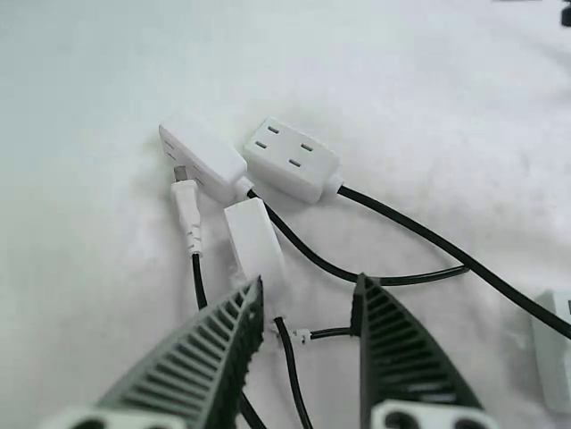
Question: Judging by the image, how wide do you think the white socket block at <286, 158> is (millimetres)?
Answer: 29 millimetres.

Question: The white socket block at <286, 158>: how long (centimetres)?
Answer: 5.0 centimetres.

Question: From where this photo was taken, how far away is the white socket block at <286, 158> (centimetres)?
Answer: 19.2 centimetres.

